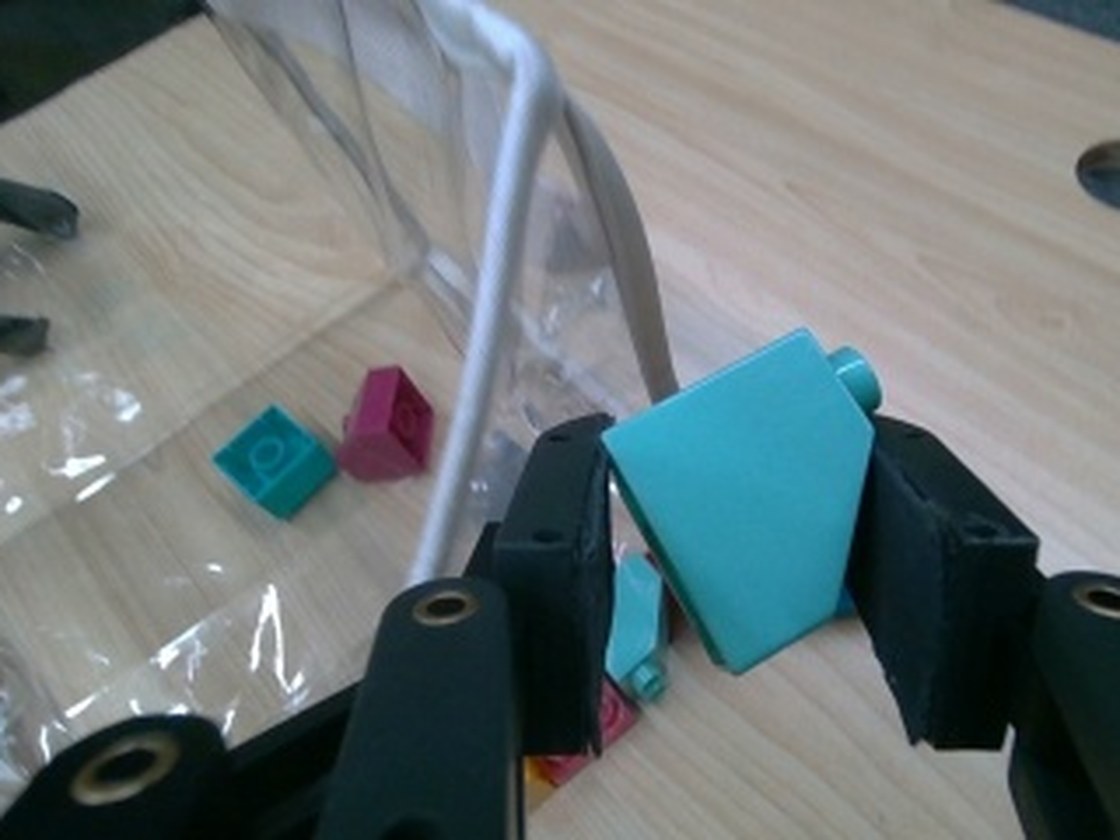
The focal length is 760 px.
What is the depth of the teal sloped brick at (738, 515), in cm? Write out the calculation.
Real size ≈ 2.8 cm
Endpoints: (663, 557), (872, 442)
Size in pixels = √((872 − 663)² + (557 − 442)²) = 239 px
Depth = focal length × real size ÷ size in pixels = 760 × 2.8 ÷ 239 = 8.9 cm
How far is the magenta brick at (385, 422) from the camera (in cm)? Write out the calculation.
Real size ≈ 4.6 cm
Endpoints: (385, 365), (385, 481)
Size in pixels = 481 − 365 = 116 px
Depth = focal length × real size ÷ size in pixels = 760 × 4.6 ÷ 116 = 30.1 cm
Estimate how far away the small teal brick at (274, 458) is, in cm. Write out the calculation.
Real size ≈ 3.8 cm
Endpoints: (244, 428), (311, 495)
Size in pixels = √((311 − 244)² + (495 − 428)²) = 95 px
Depth = focal length × real size ÷ size in pixels = 760 × 3.8 ÷ 95 = 30.4 cm
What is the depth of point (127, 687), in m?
0.274
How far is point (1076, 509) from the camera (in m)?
0.267
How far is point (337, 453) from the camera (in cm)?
31.4
